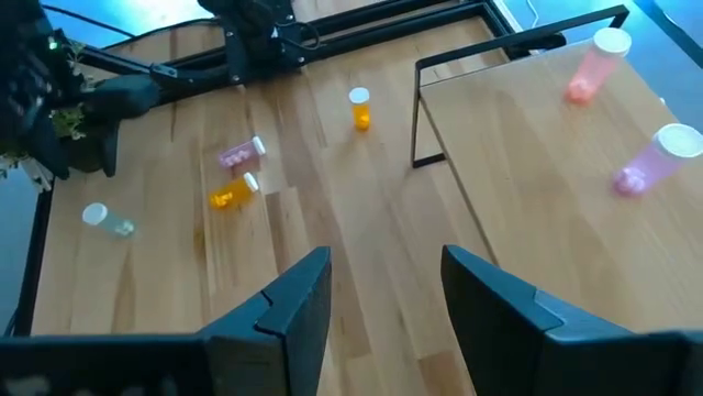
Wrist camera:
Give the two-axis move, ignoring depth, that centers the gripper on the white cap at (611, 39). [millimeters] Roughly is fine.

Move the gripper 184 millimeters right and 75 millimeters up.

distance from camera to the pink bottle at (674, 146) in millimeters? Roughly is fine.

Close to 228 millimeters.

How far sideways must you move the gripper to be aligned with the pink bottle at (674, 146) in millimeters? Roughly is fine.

194 millimeters right, roughly.

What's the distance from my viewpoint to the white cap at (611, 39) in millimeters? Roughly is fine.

That's 273 millimeters.

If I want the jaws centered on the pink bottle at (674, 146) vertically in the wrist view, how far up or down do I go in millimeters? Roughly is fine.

Looks like 7 millimeters up.

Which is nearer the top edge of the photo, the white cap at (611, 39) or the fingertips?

The white cap at (611, 39) is nearer the top of the photo than the fingertips.

